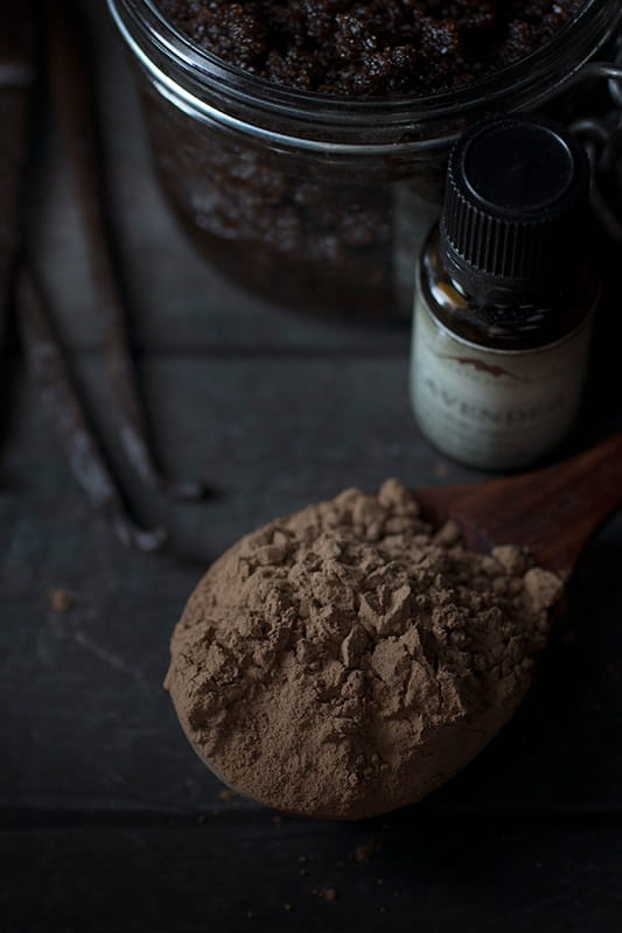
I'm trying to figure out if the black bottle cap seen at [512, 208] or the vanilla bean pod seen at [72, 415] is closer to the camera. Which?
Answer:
That would be the black bottle cap.
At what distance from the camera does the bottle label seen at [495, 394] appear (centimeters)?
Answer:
It's about 30.5 cm away.
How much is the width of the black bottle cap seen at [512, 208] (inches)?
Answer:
Around 0.8 in across.
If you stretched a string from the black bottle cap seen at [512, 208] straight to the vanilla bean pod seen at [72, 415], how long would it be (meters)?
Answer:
Approximately 0.101 m.
